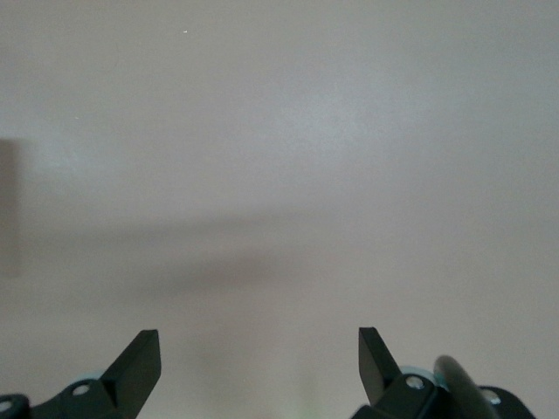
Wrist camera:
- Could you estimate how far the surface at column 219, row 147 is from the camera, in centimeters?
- Estimated at 59.8 cm.
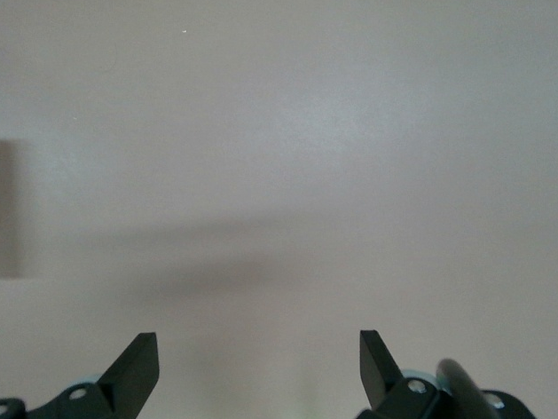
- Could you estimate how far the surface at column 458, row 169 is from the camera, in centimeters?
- Estimated at 59.9 cm.
